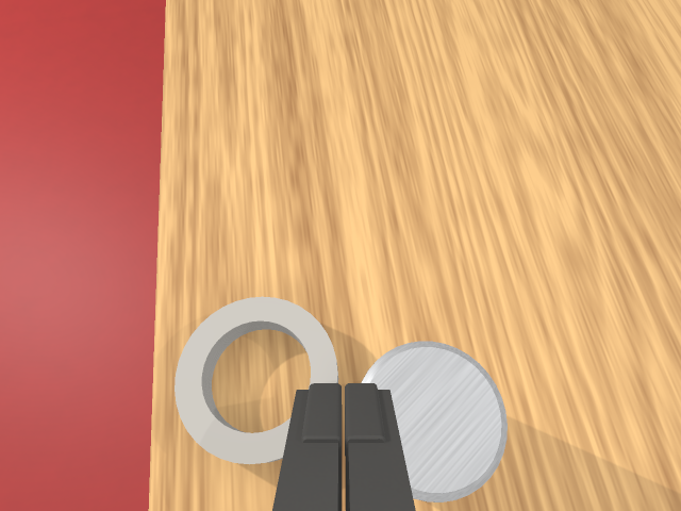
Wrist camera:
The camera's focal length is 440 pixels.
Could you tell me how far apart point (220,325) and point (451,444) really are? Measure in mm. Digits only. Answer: 184
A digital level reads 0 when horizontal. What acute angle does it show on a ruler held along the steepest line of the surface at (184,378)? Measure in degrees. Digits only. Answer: 0
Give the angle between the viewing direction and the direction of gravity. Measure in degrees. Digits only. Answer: 24
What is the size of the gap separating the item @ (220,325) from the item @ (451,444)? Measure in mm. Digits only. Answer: 16
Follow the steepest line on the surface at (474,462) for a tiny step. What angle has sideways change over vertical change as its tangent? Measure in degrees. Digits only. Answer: 90
